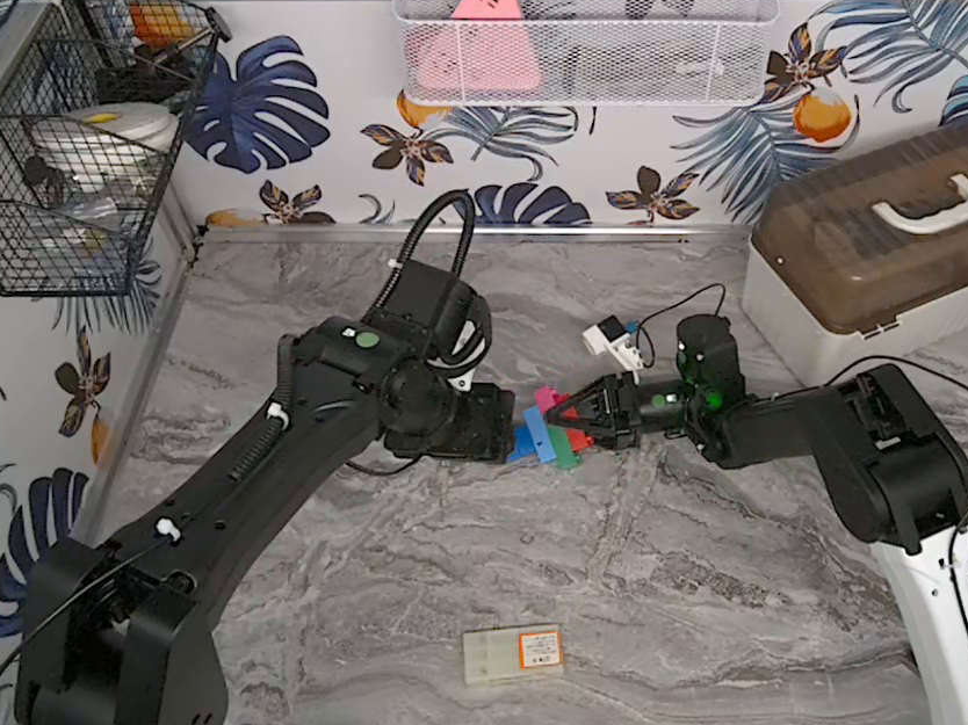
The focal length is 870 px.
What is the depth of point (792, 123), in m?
1.135
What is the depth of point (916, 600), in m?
0.660
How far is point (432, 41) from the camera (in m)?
0.936
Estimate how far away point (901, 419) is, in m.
0.688
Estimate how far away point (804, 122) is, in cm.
113.8
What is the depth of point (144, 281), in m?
1.178
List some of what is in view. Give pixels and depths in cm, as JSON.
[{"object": "brown lidded storage box", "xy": [954, 211], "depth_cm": 96.7}, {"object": "pink triangle object", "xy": [488, 44], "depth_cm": 91.9}, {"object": "black wire basket", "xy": [48, 160], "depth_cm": 84.3}]
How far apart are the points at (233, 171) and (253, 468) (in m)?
0.802
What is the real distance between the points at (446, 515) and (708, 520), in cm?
29.3
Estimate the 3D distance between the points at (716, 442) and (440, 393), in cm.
33.4
